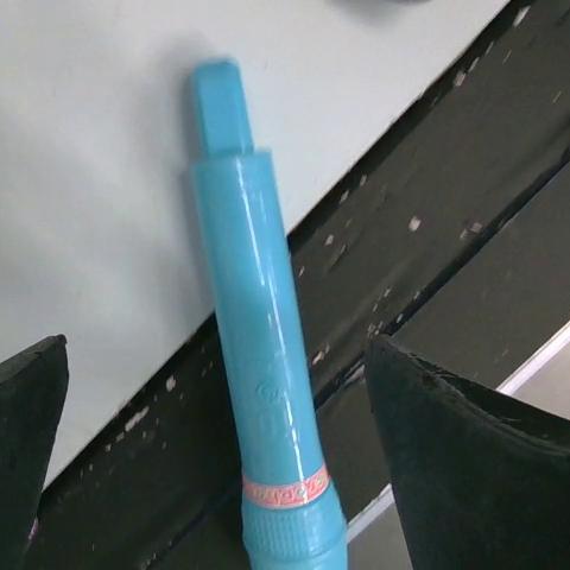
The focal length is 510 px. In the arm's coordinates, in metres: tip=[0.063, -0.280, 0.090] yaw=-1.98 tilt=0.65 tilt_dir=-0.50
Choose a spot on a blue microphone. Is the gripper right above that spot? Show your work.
Blue microphone: at (266, 344)
Going straight down, the gripper lands at: (205, 290)
Error right in the picture ~ 0.022 m
Error up in the picture ~ -0.013 m
Picture right, in the arm's axes = (cos(yaw), sin(yaw)) = (cos(-1.98), sin(-1.98)) = (-0.398, -0.917)
Picture up, in the arm's axes = (-sin(yaw), cos(yaw)) = (0.917, -0.398)
Move = error right * picture right + error up * picture up = 0.022 * (-0.398, -0.917) + (-0.013) * (0.917, -0.398) = (-0.021, -0.015) m
New position = tip + move = (0.063, -0.280) + (-0.021, -0.015) = (0.042, -0.295) m
Distance to move = sqrt((-0.021)**2 + (-0.015)**2) = 0.026 m
Lined up (within 0.02 m)? 0.026 >= 0.02, so no
